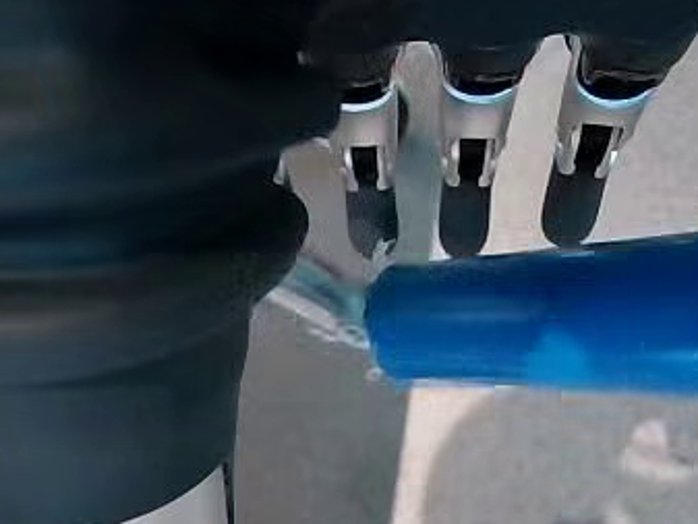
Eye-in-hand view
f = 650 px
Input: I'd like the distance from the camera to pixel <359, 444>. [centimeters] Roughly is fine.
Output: 50 centimeters
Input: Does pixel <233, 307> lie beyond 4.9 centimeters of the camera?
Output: yes
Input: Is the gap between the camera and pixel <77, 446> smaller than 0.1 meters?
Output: yes
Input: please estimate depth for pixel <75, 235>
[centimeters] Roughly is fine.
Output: 6 centimeters
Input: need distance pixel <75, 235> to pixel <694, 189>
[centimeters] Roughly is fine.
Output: 50 centimeters
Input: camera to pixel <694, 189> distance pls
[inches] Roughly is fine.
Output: 19 inches
